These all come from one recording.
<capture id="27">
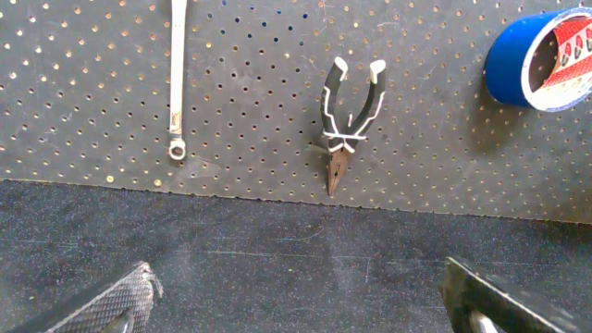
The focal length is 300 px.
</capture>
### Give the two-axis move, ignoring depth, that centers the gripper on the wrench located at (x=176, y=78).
12.3 centimeters left, 2.0 centimeters up

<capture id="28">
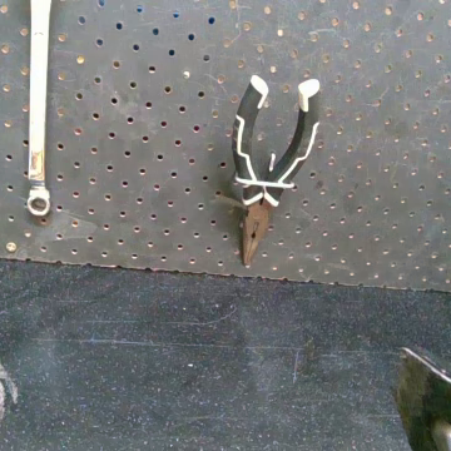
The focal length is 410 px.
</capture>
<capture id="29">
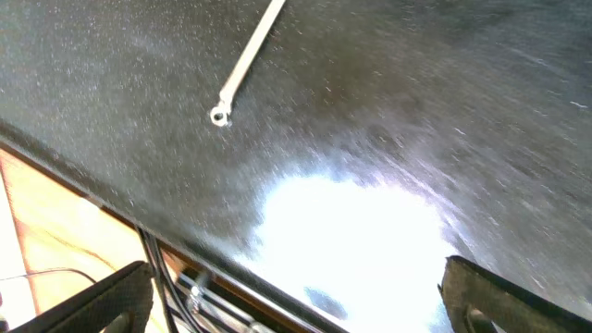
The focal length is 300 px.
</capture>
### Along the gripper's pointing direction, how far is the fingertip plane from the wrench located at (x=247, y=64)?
24.5 centimeters

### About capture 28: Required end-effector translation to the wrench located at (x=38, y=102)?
12.2 centimeters left, 2.4 centimeters up, 24.1 centimeters forward

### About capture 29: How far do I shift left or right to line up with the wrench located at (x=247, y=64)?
5.1 centimeters left

